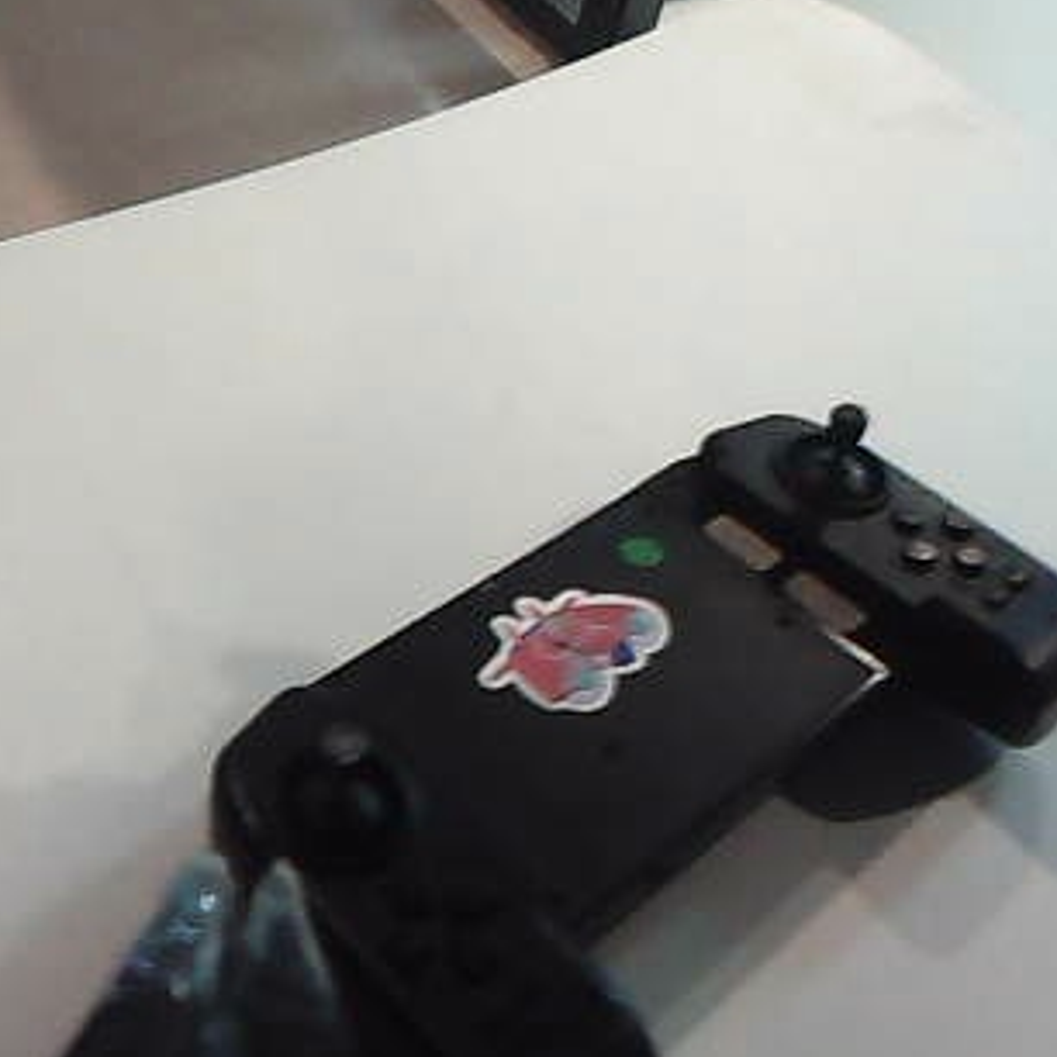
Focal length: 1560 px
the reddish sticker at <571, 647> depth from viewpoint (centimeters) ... 36.1
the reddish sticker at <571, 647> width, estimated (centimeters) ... 3.8
